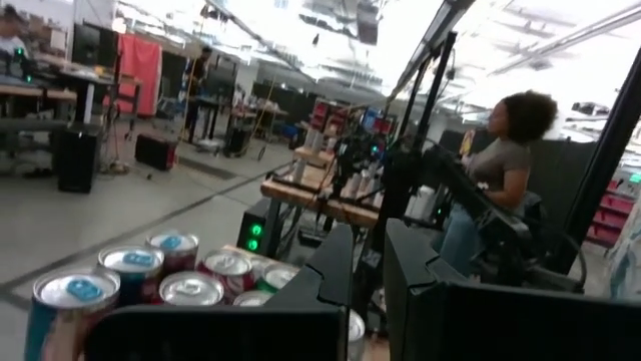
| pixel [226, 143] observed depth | 5.92m |
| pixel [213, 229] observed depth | 3.05m |
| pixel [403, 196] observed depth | 0.70m |
